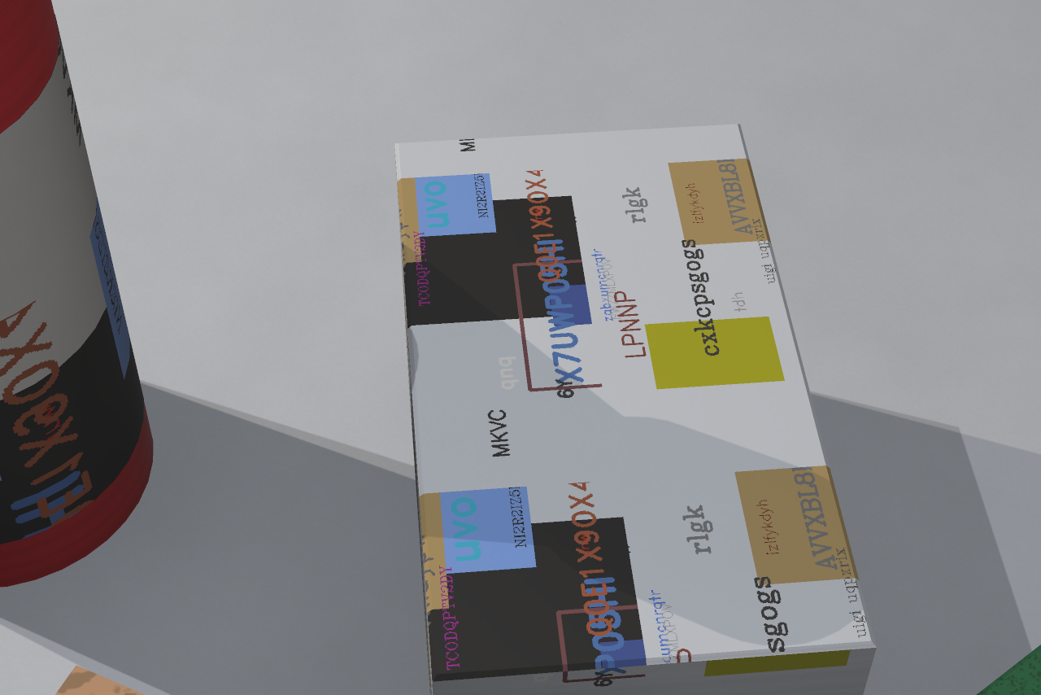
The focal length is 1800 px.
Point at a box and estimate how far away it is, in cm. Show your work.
Pixel: (616, 426)
Opposite edges: (412, 431), (813, 407)
Apparent size = √((813 − 412)² + (431 − 407)²) = 402 px
Physical size ≈ 7.1 cm
Distance = focal length × physical size ÷ apparent size = 1800 × 7.1 ÷ 402 = 31.8 cm
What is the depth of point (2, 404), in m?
0.344
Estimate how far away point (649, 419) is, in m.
0.317
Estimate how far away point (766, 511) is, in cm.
30.4
